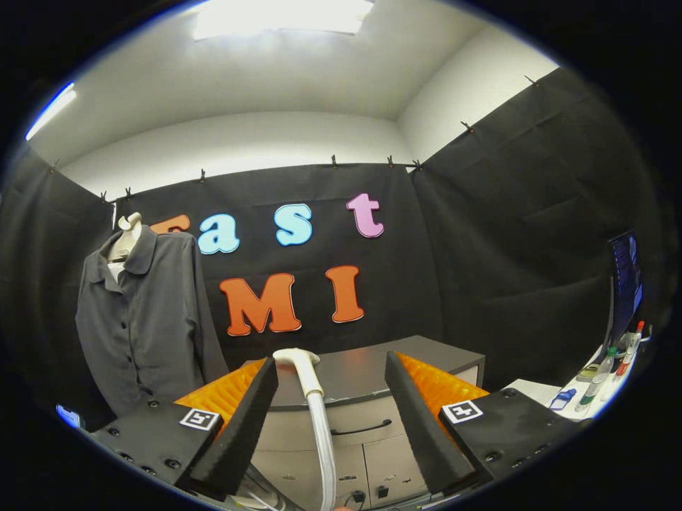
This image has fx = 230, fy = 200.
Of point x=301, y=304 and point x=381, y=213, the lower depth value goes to point x=301, y=304.
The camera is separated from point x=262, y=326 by 1.05 metres.
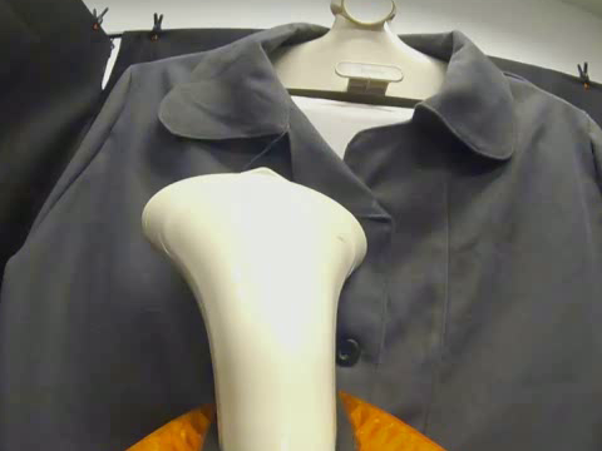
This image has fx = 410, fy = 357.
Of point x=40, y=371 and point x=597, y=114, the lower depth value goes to point x=40, y=371.
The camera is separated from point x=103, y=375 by 0.19 metres.
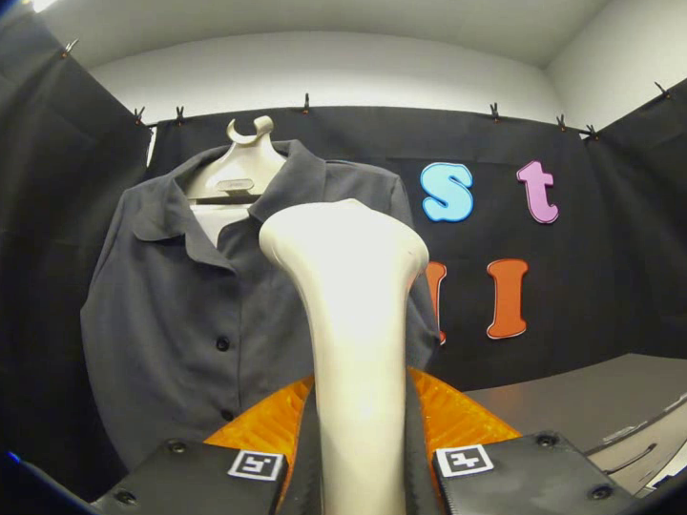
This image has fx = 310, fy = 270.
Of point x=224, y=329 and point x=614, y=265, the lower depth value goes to point x=224, y=329.
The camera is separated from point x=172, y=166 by 1.14 metres.
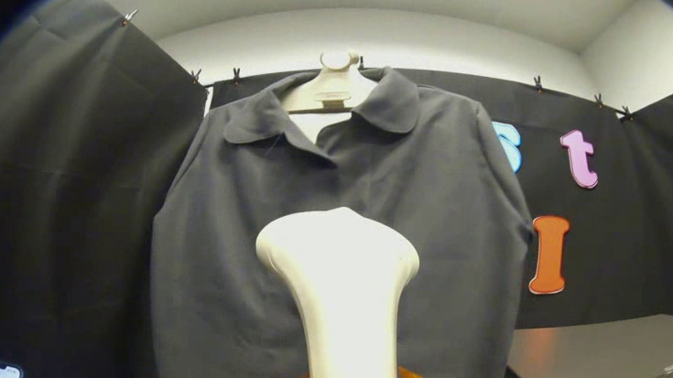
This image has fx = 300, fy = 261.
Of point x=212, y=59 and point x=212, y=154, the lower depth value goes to point x=212, y=154.
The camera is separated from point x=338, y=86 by 0.44 metres.
